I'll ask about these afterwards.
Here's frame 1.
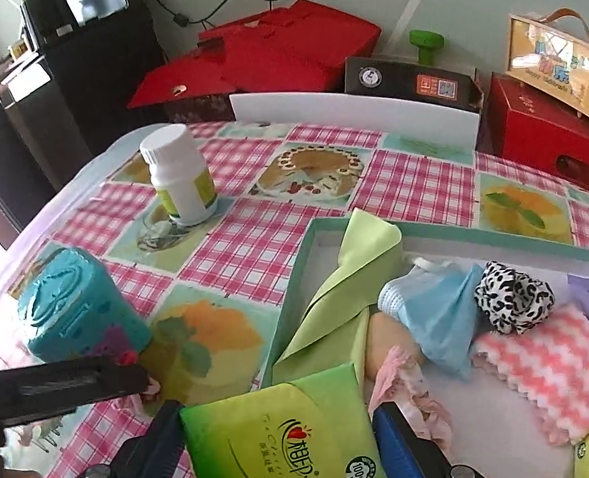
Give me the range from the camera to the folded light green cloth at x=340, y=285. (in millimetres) 222mm
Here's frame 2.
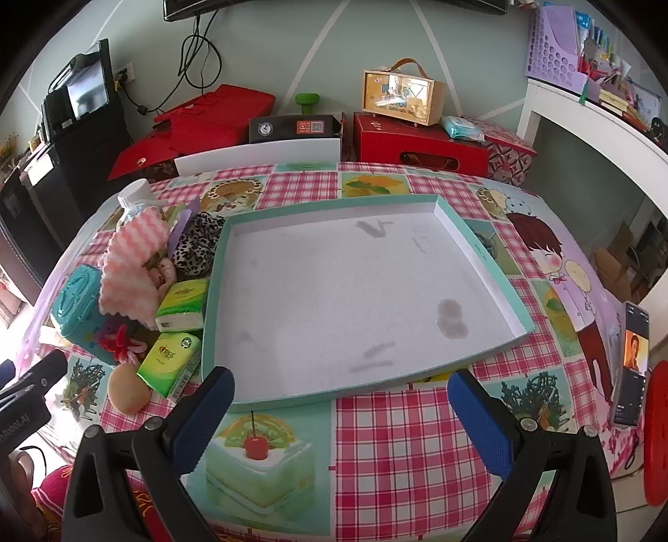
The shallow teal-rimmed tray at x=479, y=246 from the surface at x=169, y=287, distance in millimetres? 348mm
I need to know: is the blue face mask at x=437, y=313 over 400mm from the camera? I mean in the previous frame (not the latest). no
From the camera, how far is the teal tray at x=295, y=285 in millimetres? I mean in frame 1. 245mm
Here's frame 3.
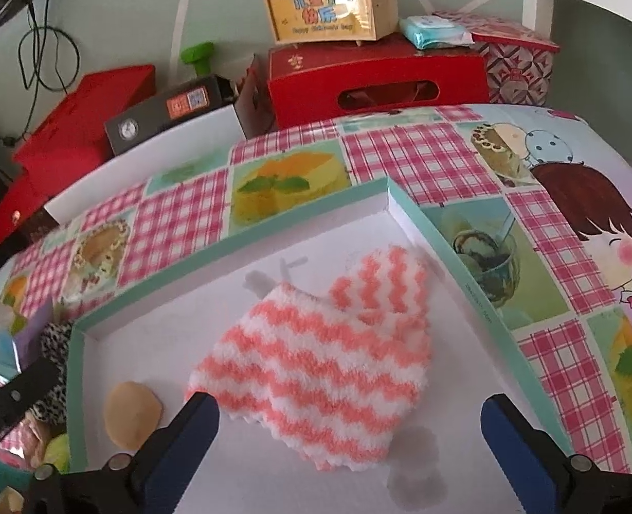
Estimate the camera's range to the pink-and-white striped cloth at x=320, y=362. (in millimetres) 141mm
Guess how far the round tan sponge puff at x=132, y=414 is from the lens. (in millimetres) 163mm
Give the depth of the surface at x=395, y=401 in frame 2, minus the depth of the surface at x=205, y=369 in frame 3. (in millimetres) 36mm
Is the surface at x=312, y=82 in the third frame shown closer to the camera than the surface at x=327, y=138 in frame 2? yes
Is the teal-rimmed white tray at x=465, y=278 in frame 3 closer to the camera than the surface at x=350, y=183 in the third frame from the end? yes
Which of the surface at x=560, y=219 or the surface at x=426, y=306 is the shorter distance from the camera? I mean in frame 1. the surface at x=426, y=306
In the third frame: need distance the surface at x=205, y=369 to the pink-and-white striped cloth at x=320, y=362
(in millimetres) 63mm
